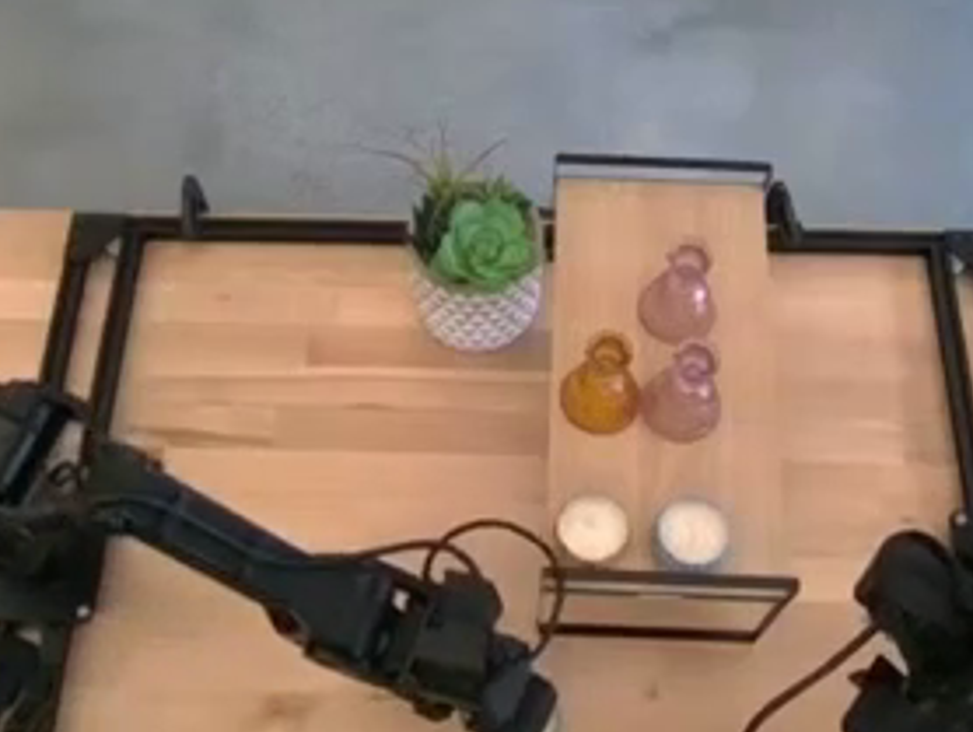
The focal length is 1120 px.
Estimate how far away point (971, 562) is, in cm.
74.5
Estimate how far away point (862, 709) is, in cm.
68.8
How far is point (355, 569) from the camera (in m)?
0.772
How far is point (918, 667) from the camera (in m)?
0.713
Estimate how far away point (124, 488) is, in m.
0.677
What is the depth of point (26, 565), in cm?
90.4
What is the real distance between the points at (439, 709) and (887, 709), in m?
0.362
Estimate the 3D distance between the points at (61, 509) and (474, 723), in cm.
39.6
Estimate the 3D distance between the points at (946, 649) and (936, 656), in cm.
2.1
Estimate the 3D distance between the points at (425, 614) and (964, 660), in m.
0.360
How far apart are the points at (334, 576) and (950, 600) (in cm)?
39.8
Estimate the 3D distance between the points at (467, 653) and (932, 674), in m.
0.306
